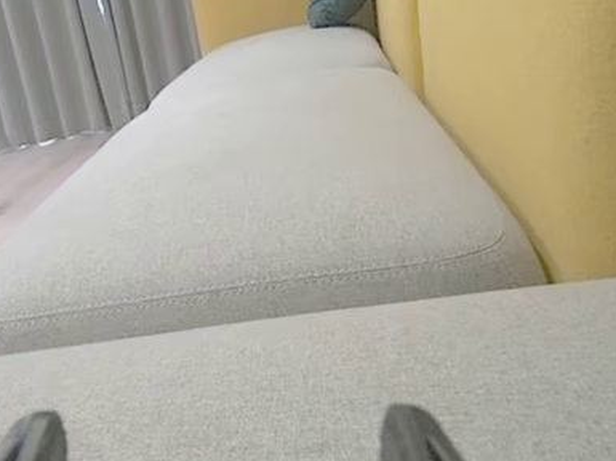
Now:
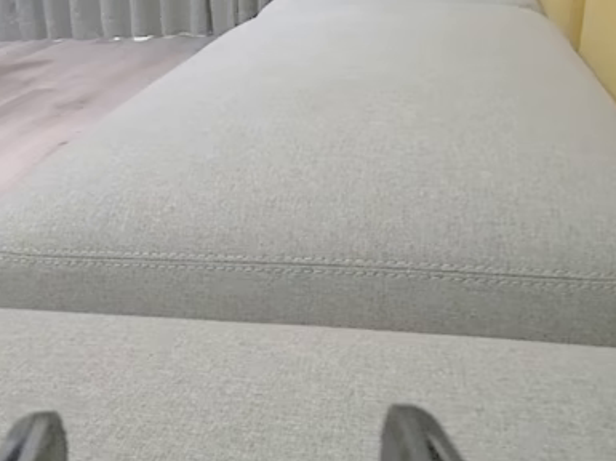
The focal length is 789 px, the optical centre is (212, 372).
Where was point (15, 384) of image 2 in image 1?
[17, 388]
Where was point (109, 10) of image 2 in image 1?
[11, 122]
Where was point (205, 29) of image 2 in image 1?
[104, 125]
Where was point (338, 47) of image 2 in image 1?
[218, 124]
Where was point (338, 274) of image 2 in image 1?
[239, 293]
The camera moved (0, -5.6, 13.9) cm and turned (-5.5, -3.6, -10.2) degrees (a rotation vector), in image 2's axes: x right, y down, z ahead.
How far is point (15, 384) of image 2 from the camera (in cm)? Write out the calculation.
Same point in image 1: (17, 388)
Lens distortion: small
Without the rotation = (17, 388) rotated by (5.5, 3.6, 10.2) degrees = (75, 283)
Shift in y = 283 − 384 = -101 px
Pixels from centre = 283 − 372 = -89 px
Depth = (focal length × move down − pixels from centre × move ahead) ÷ shift = (789 × (-5.6) − (-89) × 13.9) ÷ (-101) = (-4418.4 − (-1237.1)) ÷ (-101) = -3181.3 ÷ (-101) = 31.5 cm
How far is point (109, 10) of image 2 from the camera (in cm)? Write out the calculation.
Same point in image 1: (11, 122)
Lens distortion: small
Without the rotation = (11, 122) rotated by (5.5, 3.6, 10.2) degrees = (111, 11)
Shift in x = 111 − 109 = 2 px, too small to triangulate
Estimated depth ≈ 365.8 cm
